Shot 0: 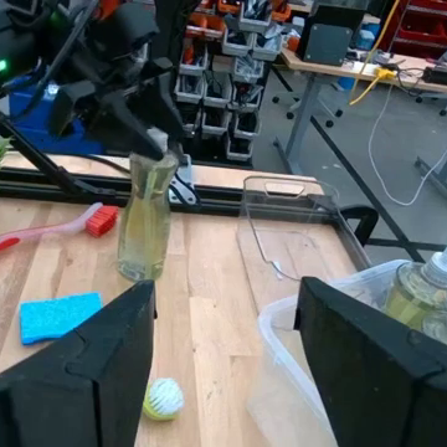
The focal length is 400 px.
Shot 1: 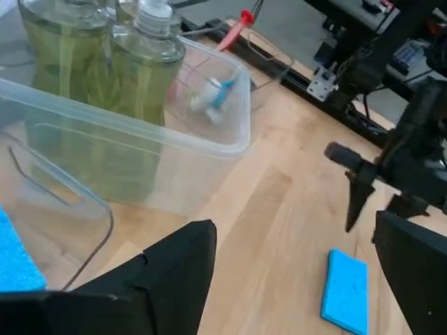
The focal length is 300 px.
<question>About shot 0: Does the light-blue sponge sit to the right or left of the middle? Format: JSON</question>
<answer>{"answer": "left"}</answer>
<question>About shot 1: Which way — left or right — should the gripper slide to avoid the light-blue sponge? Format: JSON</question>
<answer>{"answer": "left"}</answer>
